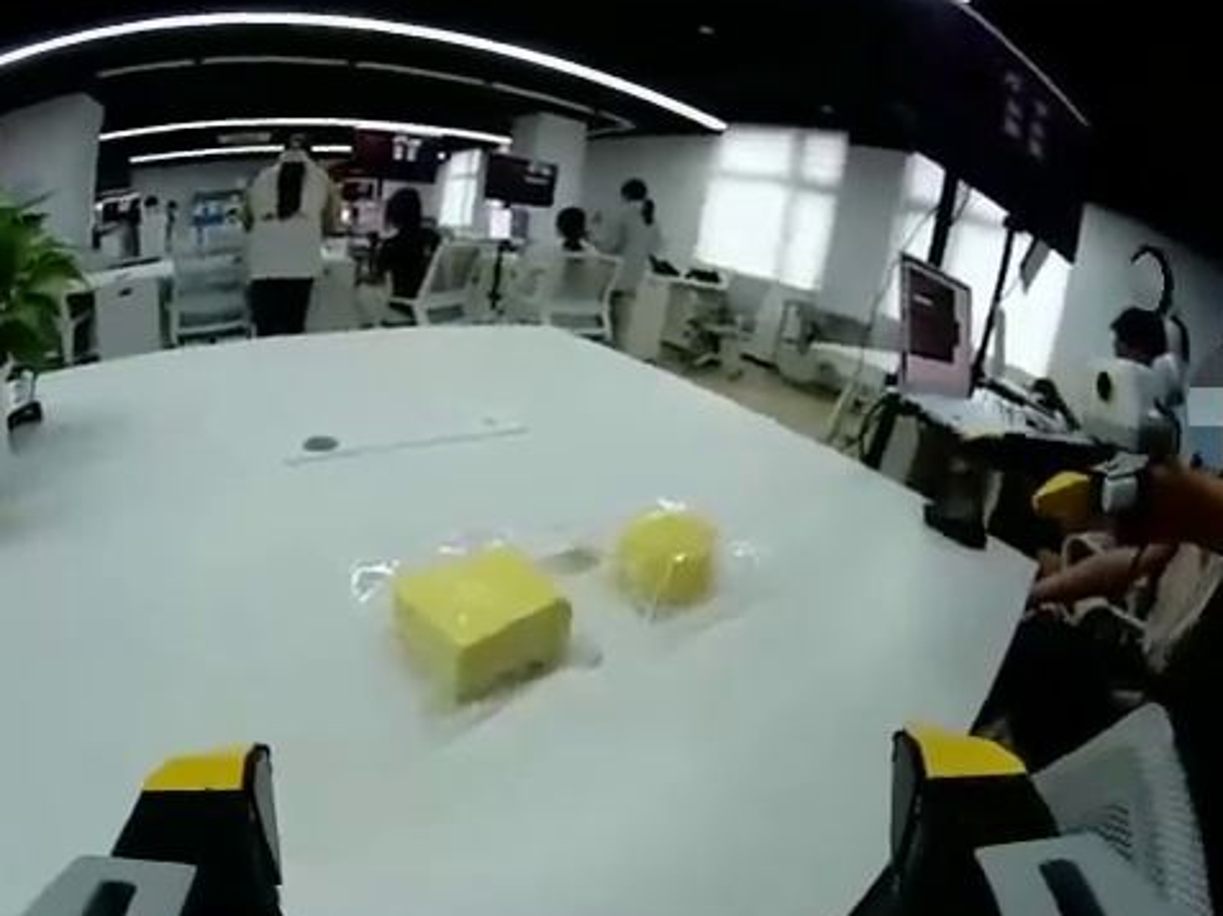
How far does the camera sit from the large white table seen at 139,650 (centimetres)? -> 24.6 centimetres
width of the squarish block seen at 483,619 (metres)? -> 0.100 metres
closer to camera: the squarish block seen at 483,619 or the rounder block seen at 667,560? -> the squarish block
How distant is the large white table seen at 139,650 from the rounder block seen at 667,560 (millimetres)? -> 372 millimetres
